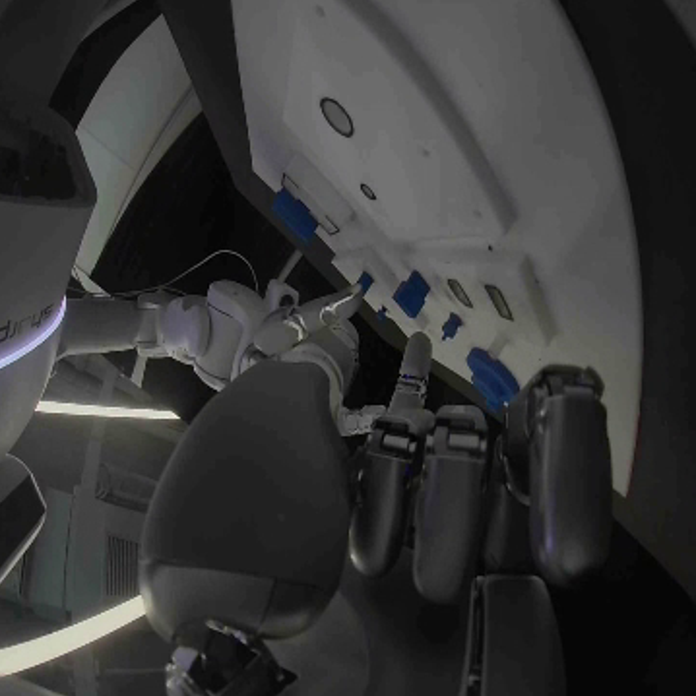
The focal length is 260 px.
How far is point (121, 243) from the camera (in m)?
1.14
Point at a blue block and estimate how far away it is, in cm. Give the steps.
Pixel: (287, 208)
Endpoints: (276, 196), (313, 233)
Size in the image = sqrt((313 - 276)^2 + (233 - 196)^2) = 52 px
True size: about 5.7 cm
Distance from the camera = focal length * true size / size in the image = 260 * 5.7 / 52 = 28.5 cm
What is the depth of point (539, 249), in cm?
9.2
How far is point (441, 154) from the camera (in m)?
0.09
